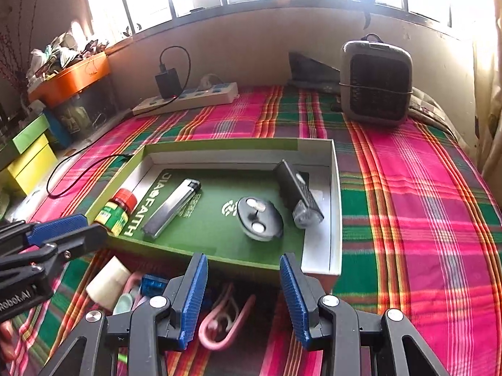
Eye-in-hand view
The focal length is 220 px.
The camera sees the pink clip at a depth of 0.13 m.
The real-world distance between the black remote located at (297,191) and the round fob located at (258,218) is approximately 0.04 m.
